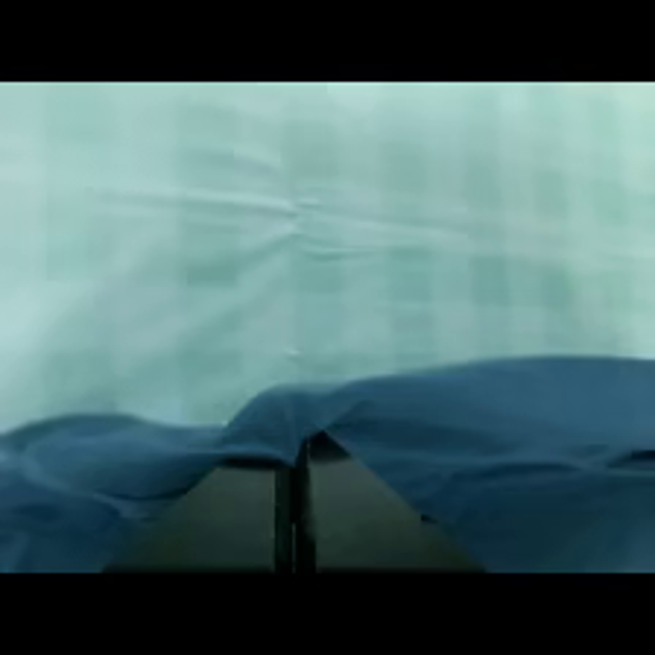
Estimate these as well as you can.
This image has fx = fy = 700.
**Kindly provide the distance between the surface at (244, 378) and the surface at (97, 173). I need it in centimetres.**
about 15 centimetres

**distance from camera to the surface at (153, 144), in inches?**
about 17 inches

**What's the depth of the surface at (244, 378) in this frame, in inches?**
about 17 inches

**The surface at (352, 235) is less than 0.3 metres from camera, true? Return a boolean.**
false

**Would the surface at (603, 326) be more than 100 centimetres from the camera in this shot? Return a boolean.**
false

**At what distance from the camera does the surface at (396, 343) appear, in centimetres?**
about 50 centimetres

